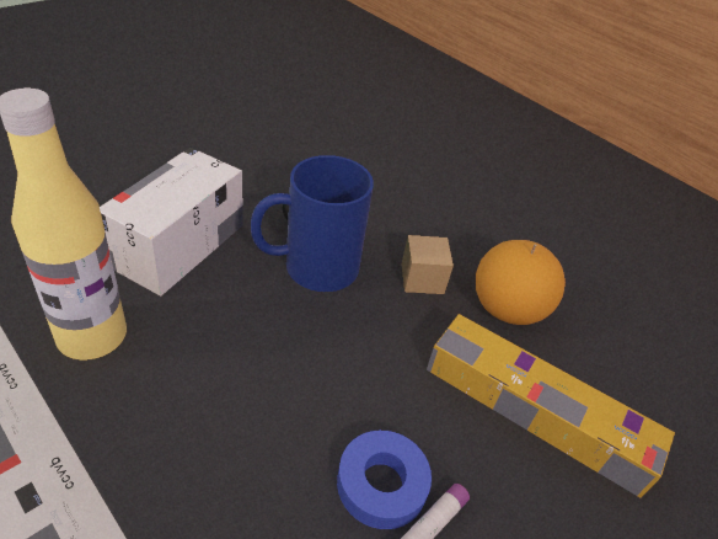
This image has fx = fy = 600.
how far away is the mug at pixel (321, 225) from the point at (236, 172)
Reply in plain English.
Roughly 12.2 cm in a straight line.
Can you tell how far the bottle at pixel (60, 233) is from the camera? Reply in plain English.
Approximately 41.9 cm.
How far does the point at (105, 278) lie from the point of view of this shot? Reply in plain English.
47.4 cm from the camera.
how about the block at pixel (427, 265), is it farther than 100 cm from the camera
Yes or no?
no
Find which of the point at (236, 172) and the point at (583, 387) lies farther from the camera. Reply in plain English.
It's the point at (236, 172).
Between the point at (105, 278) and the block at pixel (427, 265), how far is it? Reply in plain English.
Approximately 29.3 cm.
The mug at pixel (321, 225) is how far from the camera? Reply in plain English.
I'd estimate 54.4 cm.
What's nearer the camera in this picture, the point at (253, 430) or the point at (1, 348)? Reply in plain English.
The point at (253, 430) is nearer.
